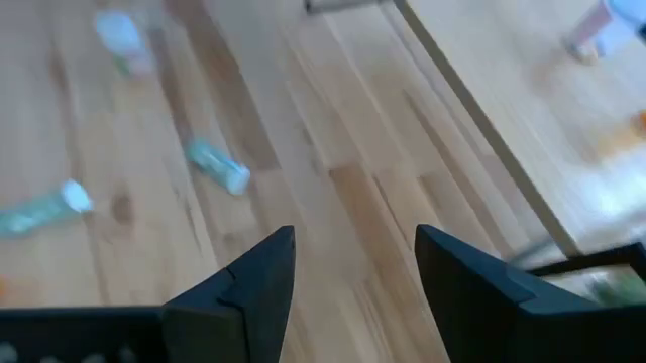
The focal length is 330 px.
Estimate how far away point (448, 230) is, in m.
0.348
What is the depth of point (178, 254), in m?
0.292
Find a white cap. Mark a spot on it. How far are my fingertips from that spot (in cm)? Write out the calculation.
Where the fingertips would meet: at (362, 238), depth ≈ 10.9 cm
White cap: at (75, 195), depth ≈ 27.8 cm
Forward = object depth - fingertip depth = 27.8 - 10.9 = 16.9 cm
Right of the fingertips ≈ -22.9 cm
Down from the fingertips ≈ -0.8 cm
Straight-line distance = √(forward² + right² + down²) = √(16.9² + (-22.9)² + (-0.8)²) = 28.5 cm
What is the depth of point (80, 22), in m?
0.373
